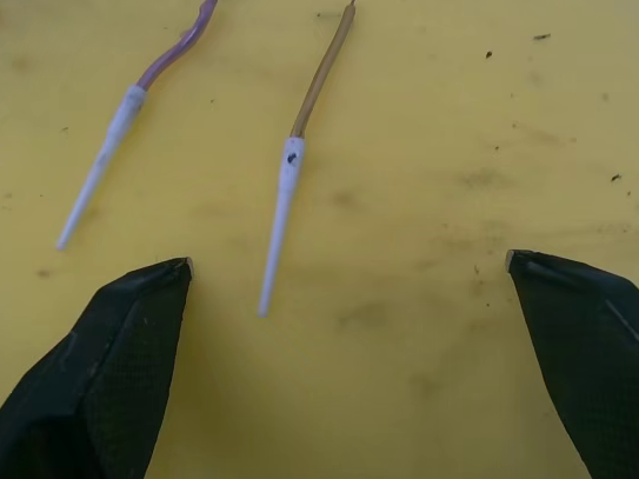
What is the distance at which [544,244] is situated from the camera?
111mm

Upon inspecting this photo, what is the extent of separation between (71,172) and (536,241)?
112mm

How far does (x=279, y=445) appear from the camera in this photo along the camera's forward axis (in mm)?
93

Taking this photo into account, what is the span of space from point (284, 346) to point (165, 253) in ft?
0.111

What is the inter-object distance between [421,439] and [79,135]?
4.09 inches

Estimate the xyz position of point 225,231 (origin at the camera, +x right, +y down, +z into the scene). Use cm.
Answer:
(-2.2, -0.2, 10.5)

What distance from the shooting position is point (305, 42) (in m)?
0.123

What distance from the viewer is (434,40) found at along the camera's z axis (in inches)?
5.03

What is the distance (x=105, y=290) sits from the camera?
0.256 feet

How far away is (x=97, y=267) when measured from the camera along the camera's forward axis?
0.331ft

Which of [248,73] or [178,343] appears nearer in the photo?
[178,343]

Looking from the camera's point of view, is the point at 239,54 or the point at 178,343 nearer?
the point at 178,343

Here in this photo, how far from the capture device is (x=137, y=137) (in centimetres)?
11.0

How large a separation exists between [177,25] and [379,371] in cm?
10.3

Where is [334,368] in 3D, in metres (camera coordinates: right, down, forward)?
(0.003, 0.028, 0.099)

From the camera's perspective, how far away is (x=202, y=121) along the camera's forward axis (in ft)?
0.368

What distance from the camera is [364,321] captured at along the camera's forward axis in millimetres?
102

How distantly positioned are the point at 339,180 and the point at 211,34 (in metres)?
0.055

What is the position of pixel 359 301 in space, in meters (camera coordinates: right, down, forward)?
(0.009, 0.014, 0.103)

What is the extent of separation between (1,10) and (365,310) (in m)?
0.127
